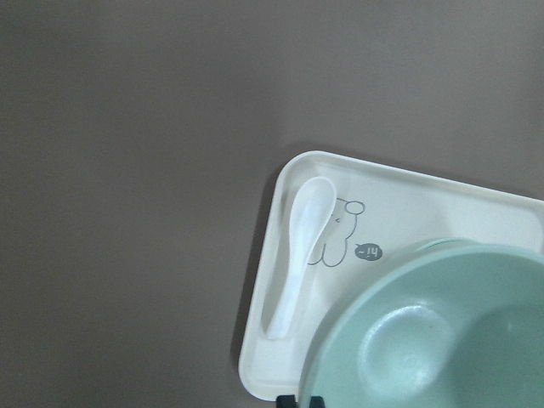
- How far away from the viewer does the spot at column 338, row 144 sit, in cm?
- 35cm from the camera.
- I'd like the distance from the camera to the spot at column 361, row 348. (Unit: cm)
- That's 20cm.
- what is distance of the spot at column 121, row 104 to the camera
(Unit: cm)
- It's roughly 31cm from the lens.
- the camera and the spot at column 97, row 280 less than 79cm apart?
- Yes
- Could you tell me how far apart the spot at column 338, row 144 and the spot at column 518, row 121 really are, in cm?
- About 20cm.
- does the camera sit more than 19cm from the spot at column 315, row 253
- Yes
